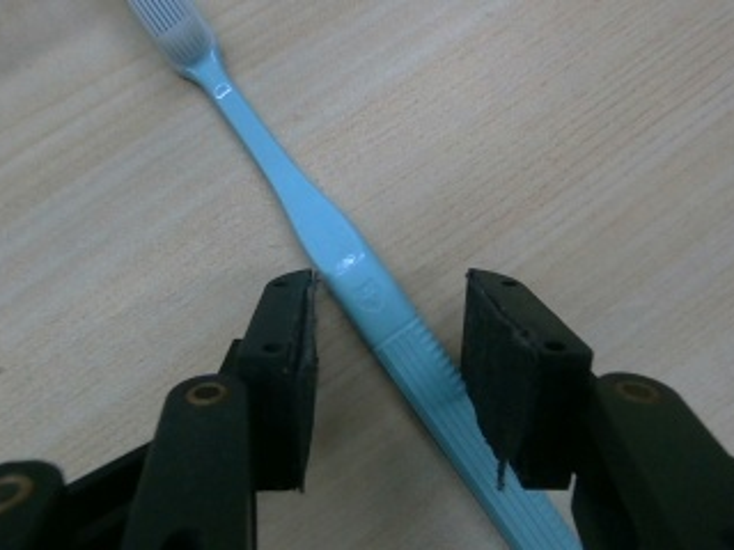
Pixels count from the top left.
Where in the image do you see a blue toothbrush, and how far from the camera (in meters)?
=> <347, 244>, 0.11m
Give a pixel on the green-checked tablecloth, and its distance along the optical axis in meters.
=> Green-checked tablecloth not visible
